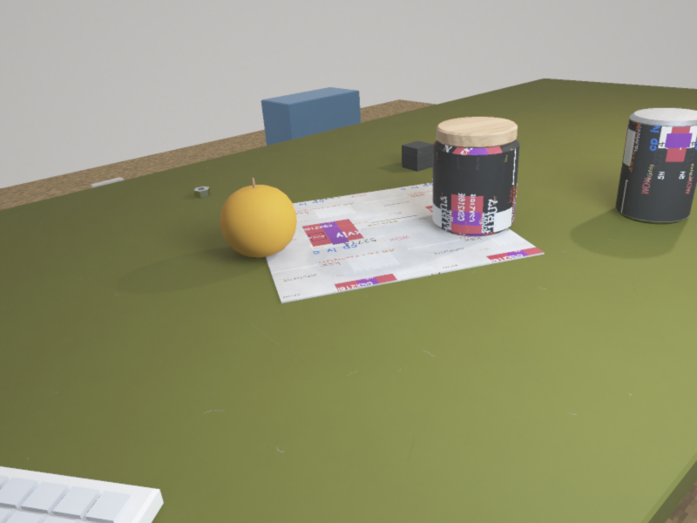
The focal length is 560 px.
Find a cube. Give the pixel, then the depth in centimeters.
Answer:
(417, 156), 81.4 centimeters

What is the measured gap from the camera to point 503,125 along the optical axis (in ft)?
1.873

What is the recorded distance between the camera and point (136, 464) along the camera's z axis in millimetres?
329

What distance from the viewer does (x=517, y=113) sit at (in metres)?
1.145

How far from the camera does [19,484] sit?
29.8cm

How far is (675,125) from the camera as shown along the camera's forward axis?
548mm

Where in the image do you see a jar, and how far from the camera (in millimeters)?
(475, 175), 559 millimeters

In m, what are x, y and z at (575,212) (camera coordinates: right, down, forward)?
(0.262, -0.057, 0.642)

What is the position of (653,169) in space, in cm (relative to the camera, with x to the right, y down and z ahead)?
(31.4, -9.5, 57.3)

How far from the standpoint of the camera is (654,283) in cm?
48.3

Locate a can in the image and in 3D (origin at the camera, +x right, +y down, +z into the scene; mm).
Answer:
[659,166], at (318, -98, 569)

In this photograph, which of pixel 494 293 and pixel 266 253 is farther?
pixel 266 253

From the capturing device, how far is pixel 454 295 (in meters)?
0.485

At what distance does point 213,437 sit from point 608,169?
0.665 metres

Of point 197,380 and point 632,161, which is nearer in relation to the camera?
point 197,380

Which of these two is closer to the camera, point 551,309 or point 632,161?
point 551,309

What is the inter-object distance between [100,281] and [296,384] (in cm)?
27.6

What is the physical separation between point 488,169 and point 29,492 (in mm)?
457

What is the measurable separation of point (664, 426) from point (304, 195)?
52.6cm

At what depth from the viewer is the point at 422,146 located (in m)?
0.817
